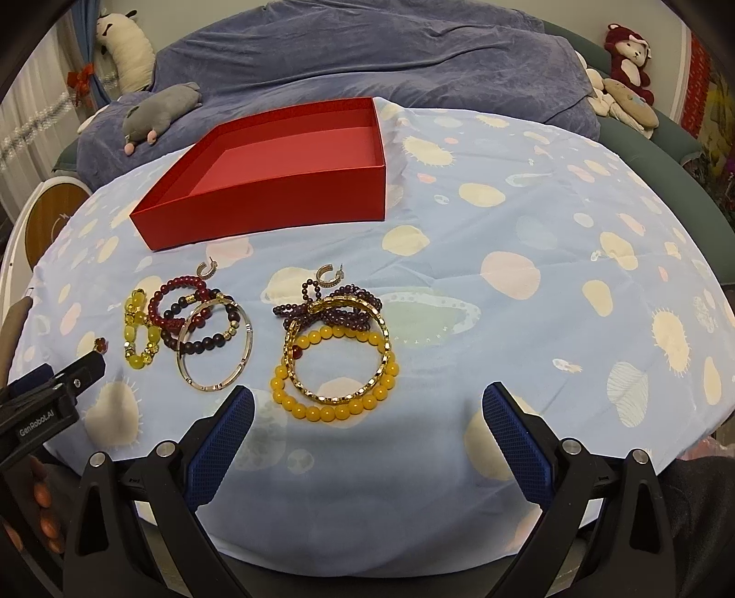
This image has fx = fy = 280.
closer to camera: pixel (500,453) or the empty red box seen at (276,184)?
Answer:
Pixel (500,453)
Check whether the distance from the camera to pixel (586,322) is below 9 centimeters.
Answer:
No
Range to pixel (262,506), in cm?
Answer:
10.9 centimeters
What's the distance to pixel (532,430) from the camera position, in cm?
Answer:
7.5 centimeters
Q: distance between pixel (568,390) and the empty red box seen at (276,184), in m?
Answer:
0.237 meters
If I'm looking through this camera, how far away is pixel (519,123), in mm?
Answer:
396 millimeters
